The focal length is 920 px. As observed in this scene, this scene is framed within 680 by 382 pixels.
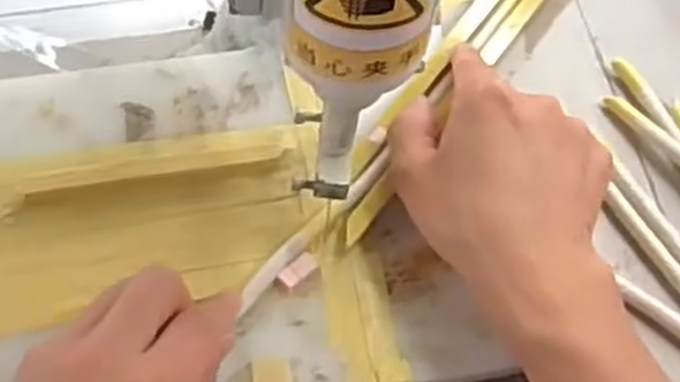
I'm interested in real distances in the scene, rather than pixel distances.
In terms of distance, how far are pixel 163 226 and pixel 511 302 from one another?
175 mm

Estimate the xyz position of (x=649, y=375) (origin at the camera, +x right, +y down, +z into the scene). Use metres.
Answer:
(0.132, 0.079, 0.398)

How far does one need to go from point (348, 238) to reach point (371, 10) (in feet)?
0.591

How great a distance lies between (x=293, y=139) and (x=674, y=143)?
203 mm

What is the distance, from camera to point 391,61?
32.4 cm

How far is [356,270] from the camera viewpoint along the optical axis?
45.6 cm

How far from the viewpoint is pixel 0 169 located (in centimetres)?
46.5

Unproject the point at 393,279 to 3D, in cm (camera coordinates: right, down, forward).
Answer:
(2.6, 4.4, 45.8)

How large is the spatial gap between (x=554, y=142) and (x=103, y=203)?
8.76 inches

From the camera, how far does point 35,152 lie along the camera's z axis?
0.472 metres

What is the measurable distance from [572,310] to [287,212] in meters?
0.150

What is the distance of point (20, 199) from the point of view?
45.6 centimetres

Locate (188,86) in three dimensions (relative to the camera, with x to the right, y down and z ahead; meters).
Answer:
(-0.083, -0.056, 0.494)

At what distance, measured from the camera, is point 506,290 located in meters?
0.402

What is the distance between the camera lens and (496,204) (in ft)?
1.336

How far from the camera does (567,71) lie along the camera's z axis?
51.6 centimetres

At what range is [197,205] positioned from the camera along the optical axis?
0.463 m

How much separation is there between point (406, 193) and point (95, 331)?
158 mm
